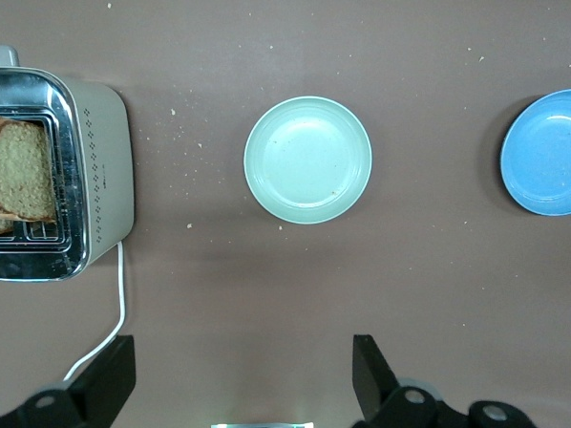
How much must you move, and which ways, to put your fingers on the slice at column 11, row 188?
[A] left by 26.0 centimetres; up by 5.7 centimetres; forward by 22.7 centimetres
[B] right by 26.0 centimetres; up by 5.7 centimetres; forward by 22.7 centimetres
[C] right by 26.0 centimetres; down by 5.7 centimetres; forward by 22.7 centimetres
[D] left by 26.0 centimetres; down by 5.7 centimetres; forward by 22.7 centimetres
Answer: [A]
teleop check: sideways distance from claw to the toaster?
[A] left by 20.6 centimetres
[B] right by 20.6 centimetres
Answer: [A]
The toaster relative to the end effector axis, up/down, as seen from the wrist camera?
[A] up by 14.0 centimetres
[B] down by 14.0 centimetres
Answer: [A]
